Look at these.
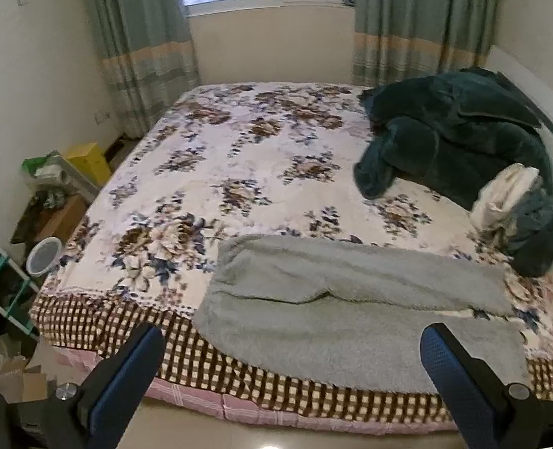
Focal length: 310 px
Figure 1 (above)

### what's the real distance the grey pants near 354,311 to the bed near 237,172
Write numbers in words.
two feet

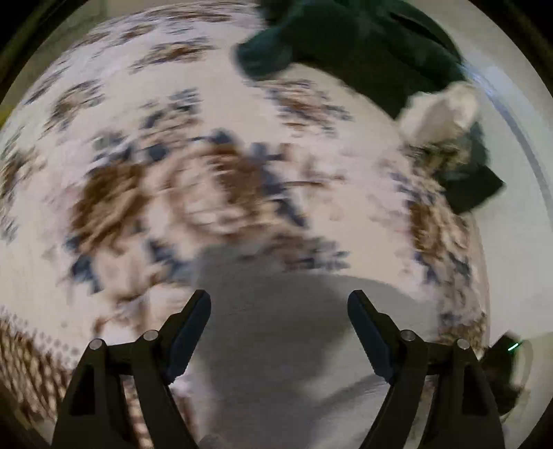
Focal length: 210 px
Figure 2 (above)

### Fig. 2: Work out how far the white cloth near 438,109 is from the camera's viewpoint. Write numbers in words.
one foot

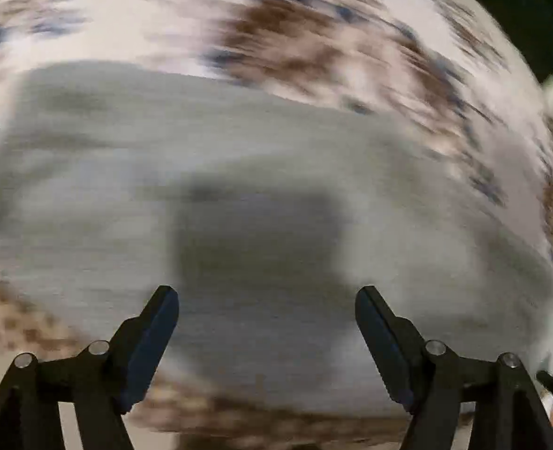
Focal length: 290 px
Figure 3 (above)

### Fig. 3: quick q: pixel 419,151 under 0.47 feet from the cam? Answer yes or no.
no

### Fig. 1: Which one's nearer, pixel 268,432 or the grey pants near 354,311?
the grey pants near 354,311

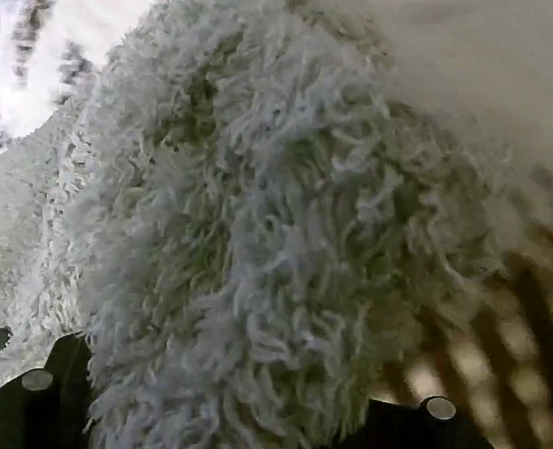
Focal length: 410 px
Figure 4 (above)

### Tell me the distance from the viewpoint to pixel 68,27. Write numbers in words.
two feet

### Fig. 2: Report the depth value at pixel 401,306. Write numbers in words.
one foot

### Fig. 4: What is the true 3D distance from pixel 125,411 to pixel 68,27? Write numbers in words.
two feet

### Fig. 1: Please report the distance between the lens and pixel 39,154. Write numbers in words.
five feet

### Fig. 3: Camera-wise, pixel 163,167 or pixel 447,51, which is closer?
pixel 163,167

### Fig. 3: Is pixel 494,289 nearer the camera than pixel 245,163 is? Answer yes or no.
no

